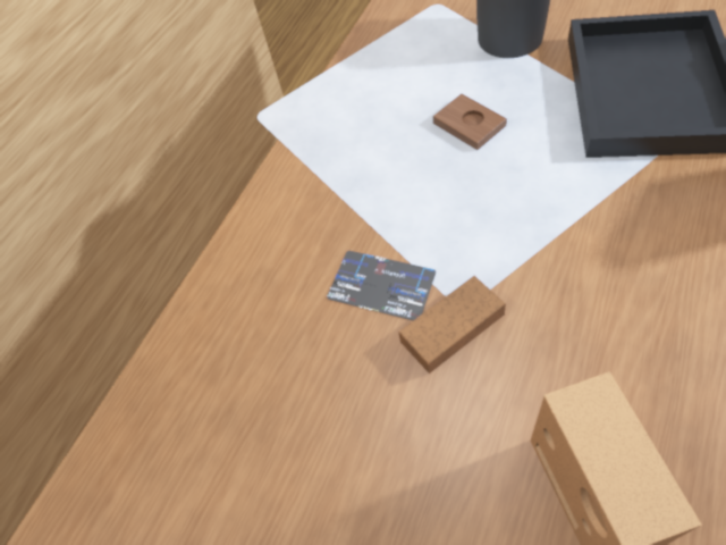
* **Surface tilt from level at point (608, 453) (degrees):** 0 degrees
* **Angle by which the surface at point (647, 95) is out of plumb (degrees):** 90 degrees
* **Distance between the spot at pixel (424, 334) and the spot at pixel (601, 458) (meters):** 0.170 meters
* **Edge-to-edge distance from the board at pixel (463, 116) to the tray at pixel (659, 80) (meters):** 0.072 meters
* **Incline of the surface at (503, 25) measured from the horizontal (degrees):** 88 degrees
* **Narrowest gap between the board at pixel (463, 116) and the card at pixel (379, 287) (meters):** 0.147 meters
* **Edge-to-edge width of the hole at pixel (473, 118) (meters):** 0.022 meters
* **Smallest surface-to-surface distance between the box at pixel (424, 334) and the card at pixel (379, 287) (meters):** 0.006 meters
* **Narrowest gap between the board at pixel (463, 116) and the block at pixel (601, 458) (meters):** 0.284 meters
